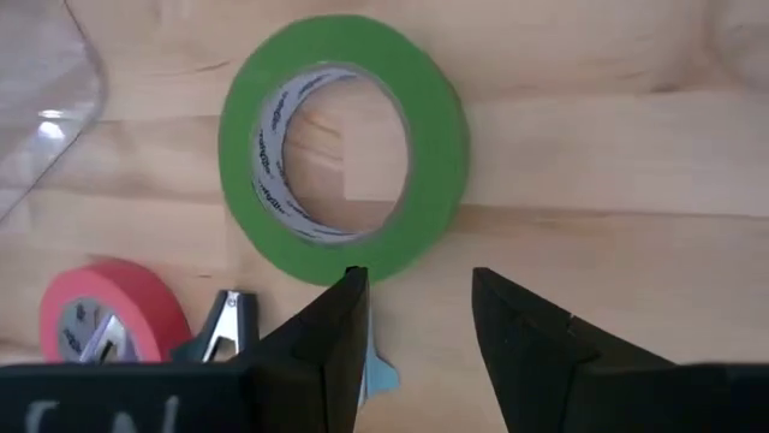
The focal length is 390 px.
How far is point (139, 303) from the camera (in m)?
0.236
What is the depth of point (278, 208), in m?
0.194
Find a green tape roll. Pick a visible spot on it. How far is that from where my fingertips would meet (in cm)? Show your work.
Where the fingertips would meet: at (423, 288), depth ≈ 11.0 cm
Green tape roll: at (329, 48), depth ≈ 16.8 cm
Ahead = object depth - fingertip depth = 16.8 - 11.0 = 5.8 cm
Right of the fingertips ≈ -3.5 cm
Down from the fingertips ≈ -9.3 cm
Distance = √(ahead² + right² + down²) = √(5.8² + (-3.5)² + (-9.3)²) = 11.5 cm
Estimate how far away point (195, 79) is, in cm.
22.7
